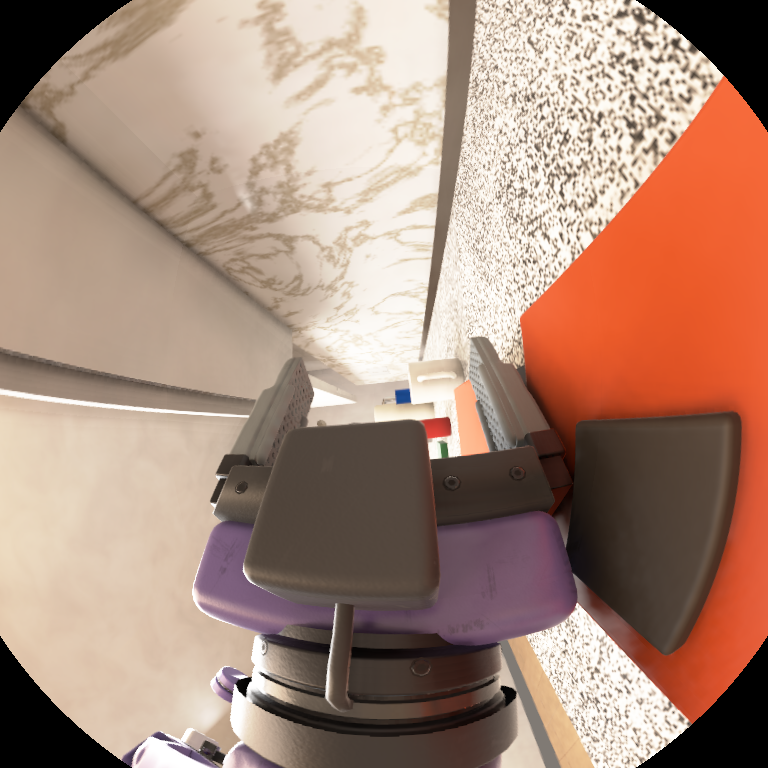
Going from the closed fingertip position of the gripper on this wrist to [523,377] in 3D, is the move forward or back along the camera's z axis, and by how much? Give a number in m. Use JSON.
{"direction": "forward", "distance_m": 0.091}

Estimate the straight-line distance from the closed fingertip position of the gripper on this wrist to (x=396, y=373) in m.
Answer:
1.988

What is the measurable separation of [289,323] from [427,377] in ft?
1.990

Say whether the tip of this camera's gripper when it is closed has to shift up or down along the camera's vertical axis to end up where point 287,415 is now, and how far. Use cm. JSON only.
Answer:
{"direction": "down", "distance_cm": 2.5}

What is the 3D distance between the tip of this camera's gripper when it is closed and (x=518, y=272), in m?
0.172

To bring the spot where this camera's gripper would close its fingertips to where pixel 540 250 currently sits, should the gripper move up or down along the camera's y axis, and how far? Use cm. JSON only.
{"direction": "up", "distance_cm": 9.5}

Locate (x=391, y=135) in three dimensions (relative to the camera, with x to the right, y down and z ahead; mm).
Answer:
(10, -336, 268)

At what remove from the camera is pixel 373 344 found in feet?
4.237

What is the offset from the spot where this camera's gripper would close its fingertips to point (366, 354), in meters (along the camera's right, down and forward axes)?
(-0.095, -0.147, 1.306)

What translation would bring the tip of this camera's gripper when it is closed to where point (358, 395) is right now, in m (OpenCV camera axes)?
(-0.306, 0.147, 3.129)

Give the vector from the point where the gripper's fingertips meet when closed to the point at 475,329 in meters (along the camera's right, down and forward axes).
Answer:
(0.142, -0.076, 0.256)

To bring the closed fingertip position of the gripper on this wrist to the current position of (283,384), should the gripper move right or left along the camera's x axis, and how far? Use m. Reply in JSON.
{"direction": "left", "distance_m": 0.052}

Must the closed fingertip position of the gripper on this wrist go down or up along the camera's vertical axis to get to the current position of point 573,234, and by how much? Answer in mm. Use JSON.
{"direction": "up", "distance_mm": 85}

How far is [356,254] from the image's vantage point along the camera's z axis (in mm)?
565

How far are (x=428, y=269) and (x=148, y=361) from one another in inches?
25.27

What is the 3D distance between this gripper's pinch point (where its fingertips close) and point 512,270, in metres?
0.181

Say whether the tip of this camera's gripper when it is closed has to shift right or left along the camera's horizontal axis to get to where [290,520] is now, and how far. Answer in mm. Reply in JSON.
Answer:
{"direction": "left", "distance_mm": 17}

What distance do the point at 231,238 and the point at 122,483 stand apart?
1.665 metres

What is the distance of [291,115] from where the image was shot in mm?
212

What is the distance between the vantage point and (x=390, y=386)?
3.266 m
